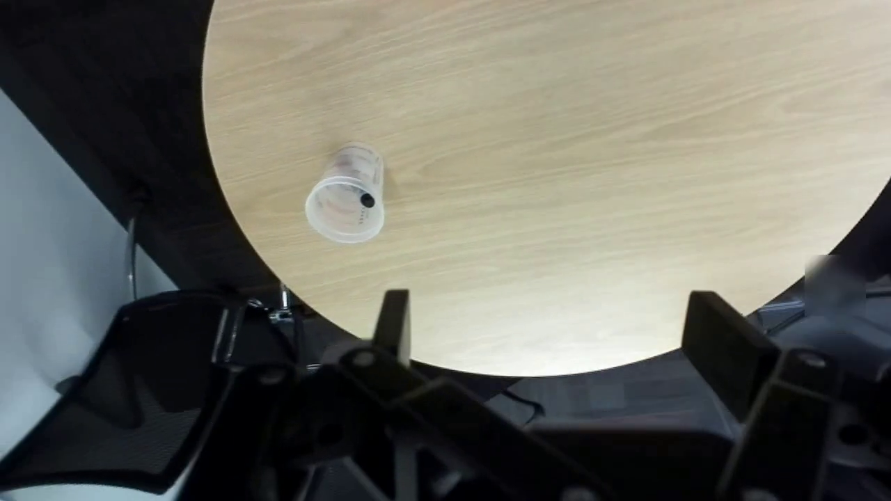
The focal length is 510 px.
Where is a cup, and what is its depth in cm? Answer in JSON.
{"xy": [334, 219], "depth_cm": 63.7}
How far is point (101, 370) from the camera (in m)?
1.158
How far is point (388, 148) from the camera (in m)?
0.667
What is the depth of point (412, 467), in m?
0.097
